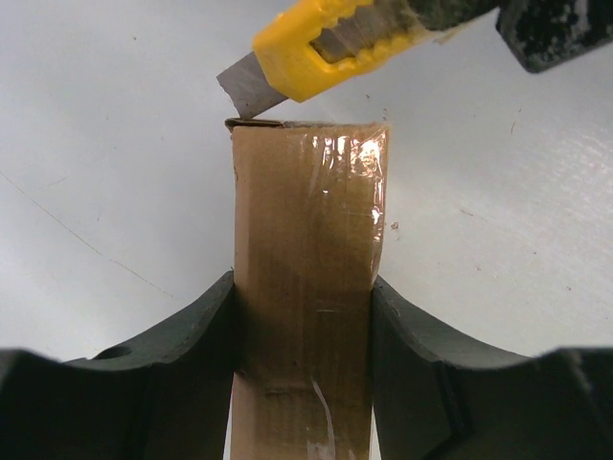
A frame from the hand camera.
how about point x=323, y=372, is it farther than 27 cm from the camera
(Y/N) N
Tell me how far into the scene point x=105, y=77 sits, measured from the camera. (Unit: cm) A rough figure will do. 27 cm
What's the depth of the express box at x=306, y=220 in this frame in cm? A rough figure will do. 12 cm
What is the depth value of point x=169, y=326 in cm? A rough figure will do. 10 cm
